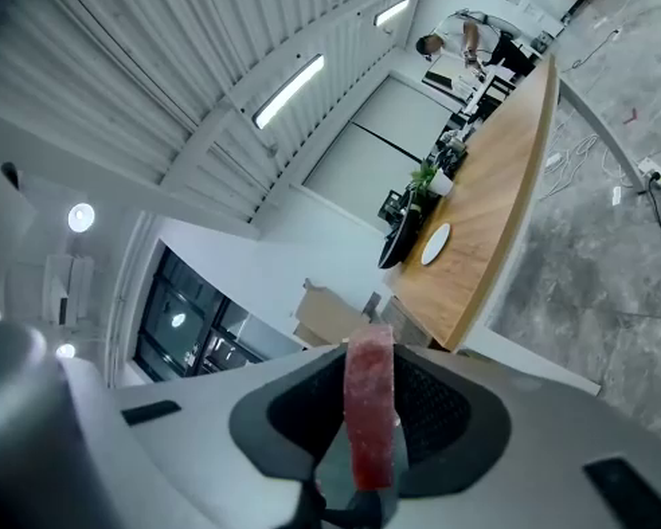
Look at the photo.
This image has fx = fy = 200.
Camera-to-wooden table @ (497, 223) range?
about 0.32 m
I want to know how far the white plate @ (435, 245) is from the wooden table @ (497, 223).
about 0.30 m
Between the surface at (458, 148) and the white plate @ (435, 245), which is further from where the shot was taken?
the surface at (458, 148)
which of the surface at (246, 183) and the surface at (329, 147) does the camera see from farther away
the surface at (329, 147)
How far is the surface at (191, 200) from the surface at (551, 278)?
about 3.29 m
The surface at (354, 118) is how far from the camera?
about 3.70 m
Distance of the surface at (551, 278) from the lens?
about 0.70 m
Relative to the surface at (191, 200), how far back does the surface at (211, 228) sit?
about 0.41 m
